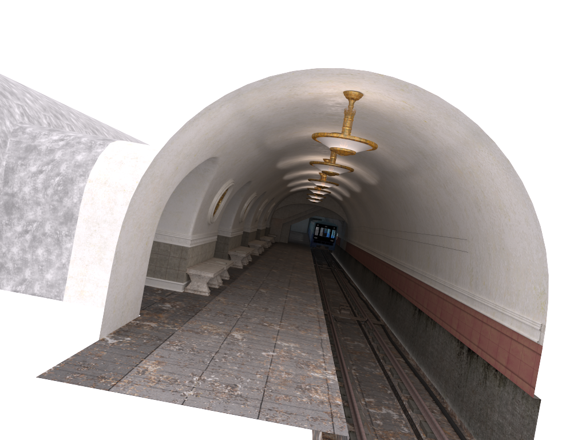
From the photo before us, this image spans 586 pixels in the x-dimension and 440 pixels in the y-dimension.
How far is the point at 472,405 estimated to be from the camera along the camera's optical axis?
28.2 feet

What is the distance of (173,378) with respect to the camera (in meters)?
5.67

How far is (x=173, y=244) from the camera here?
35.8ft

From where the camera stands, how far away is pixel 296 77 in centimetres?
679

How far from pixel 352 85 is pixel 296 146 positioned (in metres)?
6.08

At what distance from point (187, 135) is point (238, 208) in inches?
393

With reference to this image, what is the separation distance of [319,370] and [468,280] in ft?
13.0

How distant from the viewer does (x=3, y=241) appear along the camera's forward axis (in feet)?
27.1

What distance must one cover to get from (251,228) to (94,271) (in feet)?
50.0

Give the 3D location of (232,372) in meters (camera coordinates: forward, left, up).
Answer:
(6.23, 0.74, -1.87)

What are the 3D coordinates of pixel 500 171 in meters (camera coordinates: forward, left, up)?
(6.88, -2.81, 0.66)

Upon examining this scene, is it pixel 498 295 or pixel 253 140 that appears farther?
pixel 253 140

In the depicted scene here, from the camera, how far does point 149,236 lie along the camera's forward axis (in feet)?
25.9

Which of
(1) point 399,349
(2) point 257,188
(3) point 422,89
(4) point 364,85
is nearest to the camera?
(3) point 422,89

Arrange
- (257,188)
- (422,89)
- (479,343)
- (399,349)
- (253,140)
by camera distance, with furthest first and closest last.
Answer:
1. (257,188)
2. (399,349)
3. (253,140)
4. (479,343)
5. (422,89)

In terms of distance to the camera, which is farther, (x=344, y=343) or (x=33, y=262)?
(x=344, y=343)

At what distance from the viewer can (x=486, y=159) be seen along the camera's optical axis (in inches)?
278

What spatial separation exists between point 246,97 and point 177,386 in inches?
153

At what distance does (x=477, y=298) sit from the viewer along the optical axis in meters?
8.89

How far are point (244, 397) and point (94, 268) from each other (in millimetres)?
3993

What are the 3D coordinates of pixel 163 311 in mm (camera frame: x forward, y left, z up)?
(8768, 2240, -1587)

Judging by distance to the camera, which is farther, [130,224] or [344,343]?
[344,343]

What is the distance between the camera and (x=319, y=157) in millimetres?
16032
